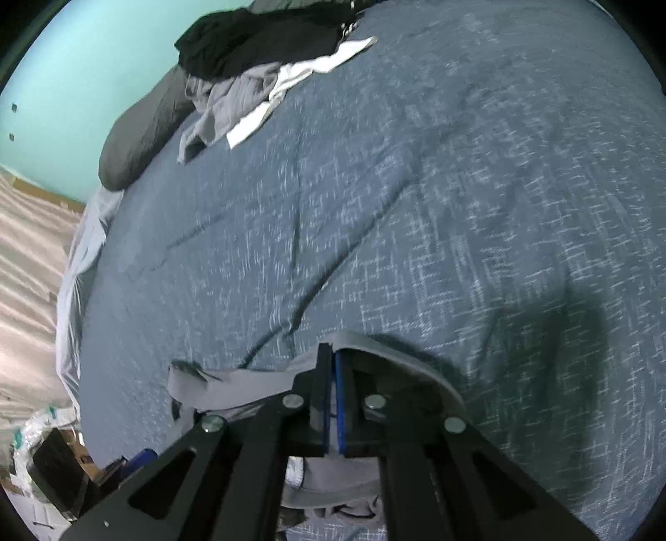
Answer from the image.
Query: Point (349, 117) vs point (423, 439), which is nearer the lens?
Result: point (423, 439)
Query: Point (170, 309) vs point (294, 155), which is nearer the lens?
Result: point (294, 155)
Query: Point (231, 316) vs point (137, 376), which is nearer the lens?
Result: point (231, 316)
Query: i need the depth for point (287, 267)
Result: about 20.0cm
